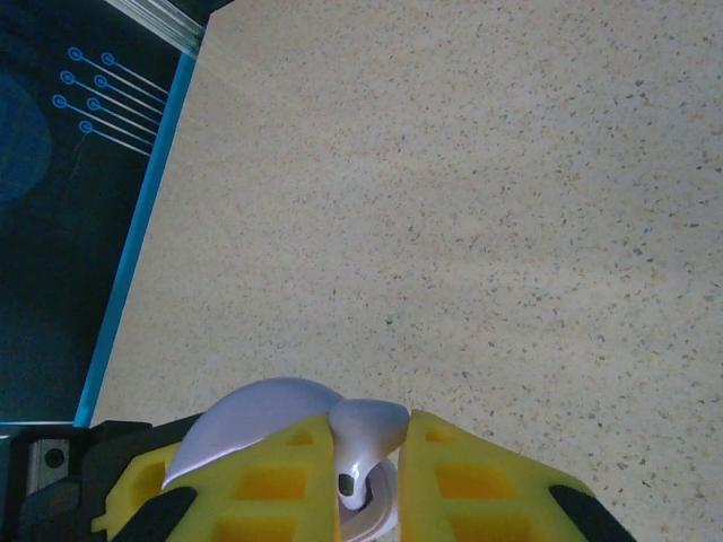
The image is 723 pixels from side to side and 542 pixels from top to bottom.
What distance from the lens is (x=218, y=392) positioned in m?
0.441

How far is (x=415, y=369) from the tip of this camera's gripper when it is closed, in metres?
0.223

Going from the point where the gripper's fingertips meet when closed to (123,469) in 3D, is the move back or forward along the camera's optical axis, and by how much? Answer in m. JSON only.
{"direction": "forward", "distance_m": 0.024}

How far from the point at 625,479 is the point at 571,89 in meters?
0.236

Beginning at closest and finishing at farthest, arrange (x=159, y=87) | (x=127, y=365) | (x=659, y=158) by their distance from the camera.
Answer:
(x=659, y=158) → (x=127, y=365) → (x=159, y=87)

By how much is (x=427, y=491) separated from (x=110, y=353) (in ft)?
2.398

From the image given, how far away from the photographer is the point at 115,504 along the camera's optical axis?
11.3 centimetres

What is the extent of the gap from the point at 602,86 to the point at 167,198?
1.794ft

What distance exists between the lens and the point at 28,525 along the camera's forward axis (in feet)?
0.390

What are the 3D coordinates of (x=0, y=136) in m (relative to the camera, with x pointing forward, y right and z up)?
(0.573, -0.475, 0.183)

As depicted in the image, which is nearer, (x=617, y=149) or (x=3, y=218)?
(x=617, y=149)

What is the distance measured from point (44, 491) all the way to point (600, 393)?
0.246 meters

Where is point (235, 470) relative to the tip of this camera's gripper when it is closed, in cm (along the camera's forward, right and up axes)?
(-2.4, -2.1, 0.4)

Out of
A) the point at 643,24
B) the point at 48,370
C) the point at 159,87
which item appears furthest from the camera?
the point at 159,87

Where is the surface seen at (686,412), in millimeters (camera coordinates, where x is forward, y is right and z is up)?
(213, 157, -67)

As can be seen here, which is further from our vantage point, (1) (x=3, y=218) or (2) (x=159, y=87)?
(2) (x=159, y=87)

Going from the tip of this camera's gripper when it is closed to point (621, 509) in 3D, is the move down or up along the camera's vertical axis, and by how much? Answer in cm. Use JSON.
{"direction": "down", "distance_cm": 8.3}

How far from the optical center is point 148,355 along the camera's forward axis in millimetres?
546

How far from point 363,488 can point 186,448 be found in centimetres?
4.0

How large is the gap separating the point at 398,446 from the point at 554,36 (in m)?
0.324

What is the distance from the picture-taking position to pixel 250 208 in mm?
487

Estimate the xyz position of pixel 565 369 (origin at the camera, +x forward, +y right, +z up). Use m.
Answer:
(0.251, 0.115, -0.054)

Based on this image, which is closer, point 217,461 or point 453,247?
point 217,461

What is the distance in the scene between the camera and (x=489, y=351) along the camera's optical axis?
0.281m

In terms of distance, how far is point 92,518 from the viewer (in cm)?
11.3

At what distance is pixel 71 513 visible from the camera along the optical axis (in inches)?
4.55

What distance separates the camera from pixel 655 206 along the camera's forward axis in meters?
0.242
